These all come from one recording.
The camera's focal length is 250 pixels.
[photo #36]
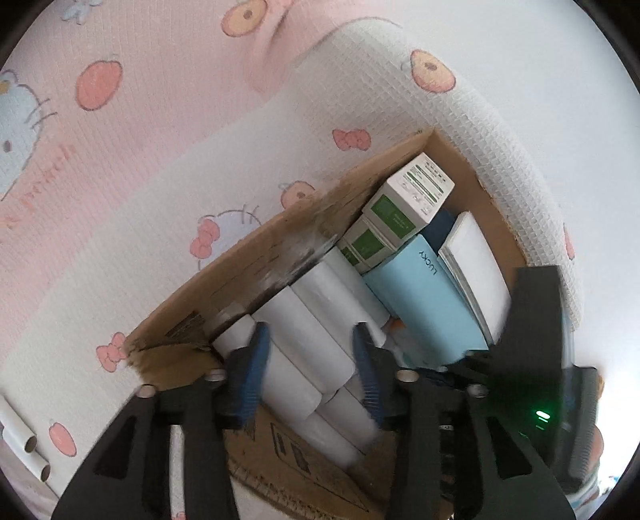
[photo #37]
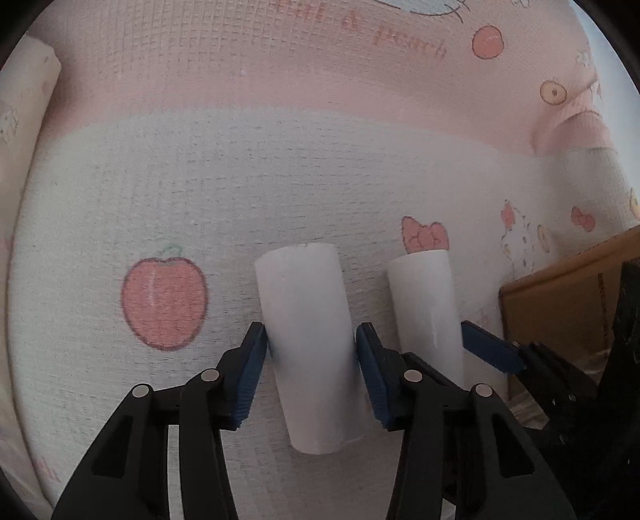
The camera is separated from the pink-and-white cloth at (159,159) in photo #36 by 29.0 cm.
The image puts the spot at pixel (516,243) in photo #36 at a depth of 20.6 cm.
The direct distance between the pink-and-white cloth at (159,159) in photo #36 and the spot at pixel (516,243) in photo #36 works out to 48.7 cm.
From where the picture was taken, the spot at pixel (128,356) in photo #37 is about 10.4 cm away.
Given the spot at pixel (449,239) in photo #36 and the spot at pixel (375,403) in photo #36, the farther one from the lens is the spot at pixel (449,239) in photo #36.
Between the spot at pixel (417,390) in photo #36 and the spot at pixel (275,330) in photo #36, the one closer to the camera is the spot at pixel (417,390) in photo #36.
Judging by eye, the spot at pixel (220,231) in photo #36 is 29.9 cm from the camera.
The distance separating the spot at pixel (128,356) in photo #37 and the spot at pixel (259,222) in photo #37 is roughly 11.7 cm.
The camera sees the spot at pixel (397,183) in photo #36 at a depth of 18.4 cm.
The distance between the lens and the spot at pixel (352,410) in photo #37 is 9.8 cm.
